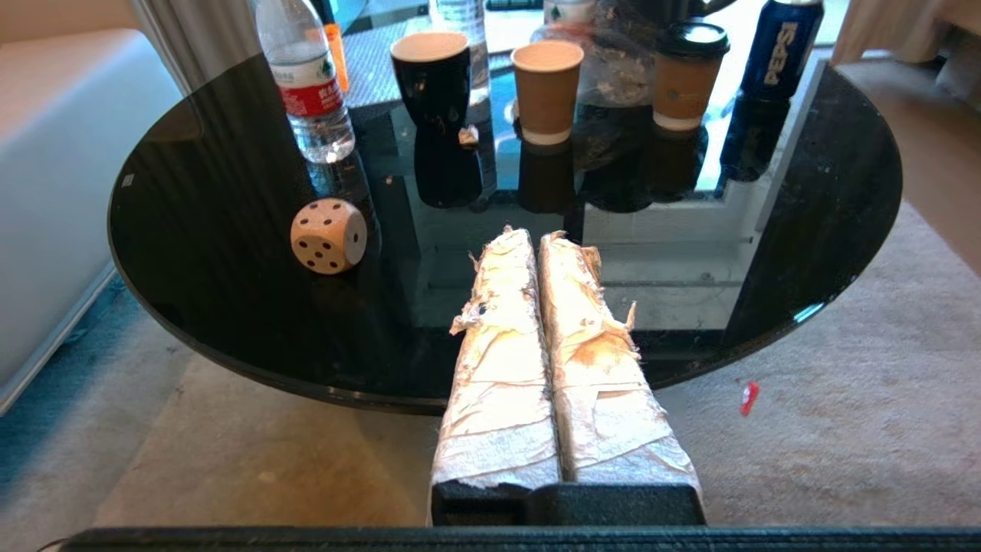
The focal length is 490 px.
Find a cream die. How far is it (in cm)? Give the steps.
Pixel: (329, 236)
Opposite edges: (290, 236), (367, 236)
Apparent size = 367 - 290 = 77 px
True size ≈ 6.6 cm
Distance from the camera = focal length * true size / apparent size = 490 * 6.6 / 77 = 42.0 cm
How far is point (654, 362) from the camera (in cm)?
36.3
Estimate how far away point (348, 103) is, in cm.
69.8
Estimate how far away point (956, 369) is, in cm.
81.7
